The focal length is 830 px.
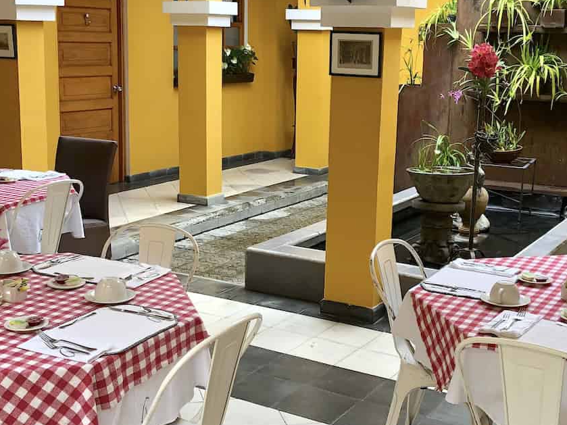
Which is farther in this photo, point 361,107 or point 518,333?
point 361,107

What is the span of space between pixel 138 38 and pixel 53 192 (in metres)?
4.29

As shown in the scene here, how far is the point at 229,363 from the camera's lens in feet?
7.31

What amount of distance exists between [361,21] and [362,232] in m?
1.11

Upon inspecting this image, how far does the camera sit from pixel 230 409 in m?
3.45

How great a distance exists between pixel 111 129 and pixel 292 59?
2951 millimetres

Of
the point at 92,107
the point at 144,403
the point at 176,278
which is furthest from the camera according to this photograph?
the point at 92,107

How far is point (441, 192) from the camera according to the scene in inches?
201

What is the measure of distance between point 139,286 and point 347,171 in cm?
192

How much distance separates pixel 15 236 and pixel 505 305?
8.83ft

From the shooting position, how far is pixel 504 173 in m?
6.91

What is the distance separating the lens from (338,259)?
4.54m

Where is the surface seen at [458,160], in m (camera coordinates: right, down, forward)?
(1.15, -0.34, 5.42)

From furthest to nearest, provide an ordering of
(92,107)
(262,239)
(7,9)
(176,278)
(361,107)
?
(92,107) > (262,239) > (7,9) > (361,107) > (176,278)

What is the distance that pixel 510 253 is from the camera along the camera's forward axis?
557 cm

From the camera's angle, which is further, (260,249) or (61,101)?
(61,101)

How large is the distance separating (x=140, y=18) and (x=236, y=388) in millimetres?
5487

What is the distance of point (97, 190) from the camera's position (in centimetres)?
518

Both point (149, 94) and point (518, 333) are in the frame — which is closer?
point (518, 333)

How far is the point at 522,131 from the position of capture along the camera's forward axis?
6.93m

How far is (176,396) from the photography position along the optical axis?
2.44m

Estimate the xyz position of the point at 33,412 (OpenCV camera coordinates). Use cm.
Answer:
(-63, 50, 209)

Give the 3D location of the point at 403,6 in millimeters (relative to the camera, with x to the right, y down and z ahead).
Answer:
(616, -1056, 4212)
